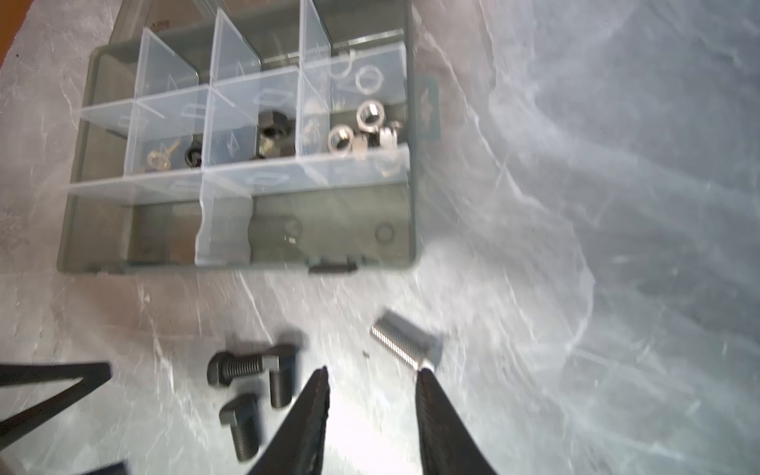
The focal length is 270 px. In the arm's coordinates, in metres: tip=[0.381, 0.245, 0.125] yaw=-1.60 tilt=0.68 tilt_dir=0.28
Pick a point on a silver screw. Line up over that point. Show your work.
Silver screw: at (405, 346)
Going straight down, the gripper lands at: (403, 328)
Offset right in the image ≈ 0.003 m
Offset up in the image ≈ -0.009 m
Image right, in the arm's axes = (cos(yaw), sin(yaw)) = (cos(-1.60), sin(-1.60)) = (-0.029, -1.000)
Image up, in the arm's axes = (-sin(yaw), cos(yaw)) = (1.000, -0.029)
Move = offset right × image right + offset up × image up = 0.003 × (-0.029, -1.000) + (-0.009) × (1.000, -0.029) = (-0.009, -0.003) m
New position = tip + move = (0.381, 0.245) + (-0.009, -0.003) = (0.372, 0.242) m
Distance to move = √((-0.009)² + (-0.003)²) = 0.009 m
Lined up to begin with (within 0.02 m)? 0.009 < 0.02, so yes
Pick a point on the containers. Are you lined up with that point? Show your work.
Containers: at (246, 181)
Going straight down, the gripper lands at: (403, 328)
Offset right in the image ≈ -0.112 m
Offset up in the image ≈ 0.104 m
Image right, in the arm's axes = (cos(yaw), sin(yaw)) = (cos(-1.60), sin(-1.60)) = (-0.029, -1.000)
Image up, in the arm's axes = (-sin(yaw), cos(yaw)) = (1.000, -0.029)
Move = offset right × image right + offset up × image up = -0.112 × (-0.029, -1.000) + 0.104 × (1.000, -0.029) = (0.107, 0.109) m
New position = tip + move = (0.381, 0.245) + (0.107, 0.109) = (0.488, 0.354) m
Distance to move = √(0.107² + 0.109²) = 0.153 m
Lined up (within 0.02 m)? 0.153 ≥ 0.02, so no
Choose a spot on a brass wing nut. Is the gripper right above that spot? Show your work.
Brass wing nut: at (162, 158)
Going straight down, the gripper lands at: (403, 328)
Offset right in the image ≈ -0.204 m
Offset up in the image ≈ 0.133 m
Image right, in the arm's axes = (cos(yaw), sin(yaw)) = (cos(-1.60), sin(-1.60)) = (-0.029, -1.000)
Image up, in the arm's axes = (-sin(yaw), cos(yaw)) = (1.000, -0.029)
Move = offset right × image right + offset up × image up = -0.204 × (-0.029, -1.000) + 0.133 × (1.000, -0.029) = (0.139, 0.200) m
New position = tip + move = (0.381, 0.245) + (0.139, 0.200) = (0.520, 0.445) m
Distance to move = √(0.139² + 0.200²) = 0.244 m
Lined up (within 0.02 m)? 0.244 ≥ 0.02, so no
